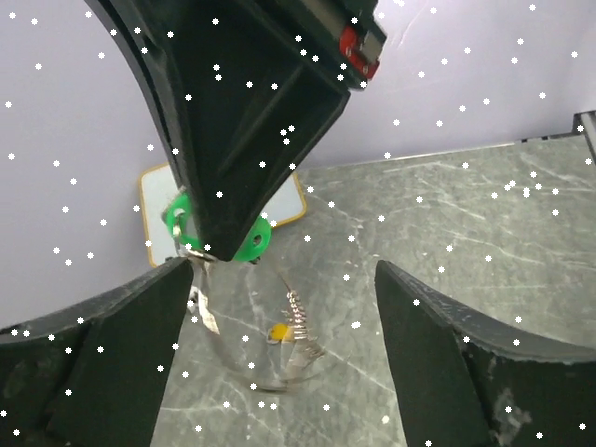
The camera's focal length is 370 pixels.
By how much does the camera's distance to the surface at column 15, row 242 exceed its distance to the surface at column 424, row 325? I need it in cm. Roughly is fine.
43 centimetres

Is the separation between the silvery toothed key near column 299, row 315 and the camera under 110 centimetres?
yes

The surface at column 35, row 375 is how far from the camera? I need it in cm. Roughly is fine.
7 centimetres

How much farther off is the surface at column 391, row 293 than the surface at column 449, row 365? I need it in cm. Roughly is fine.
5 centimetres

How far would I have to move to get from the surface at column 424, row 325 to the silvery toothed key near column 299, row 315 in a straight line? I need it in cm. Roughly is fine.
39 centimetres

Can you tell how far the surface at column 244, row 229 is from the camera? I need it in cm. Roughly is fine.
15 centimetres

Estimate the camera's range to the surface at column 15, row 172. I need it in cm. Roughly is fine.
53 centimetres

